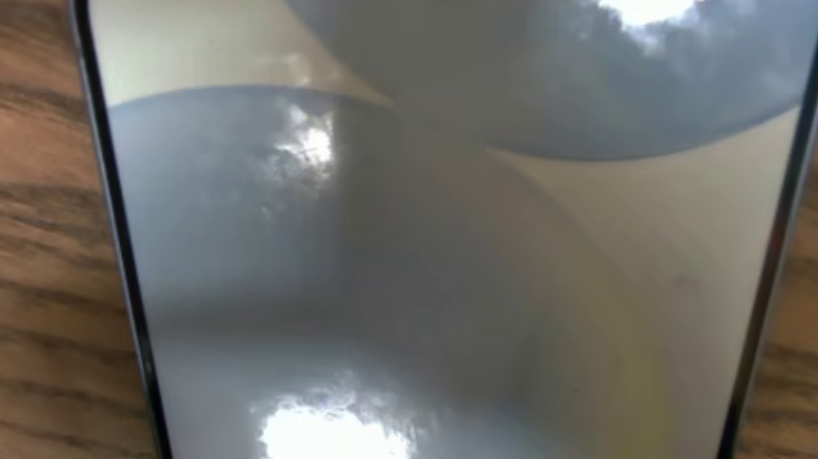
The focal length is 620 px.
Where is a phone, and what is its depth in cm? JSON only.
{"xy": [452, 169], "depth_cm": 6.9}
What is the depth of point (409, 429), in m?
0.082
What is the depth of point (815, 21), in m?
0.065
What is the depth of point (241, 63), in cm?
6.5
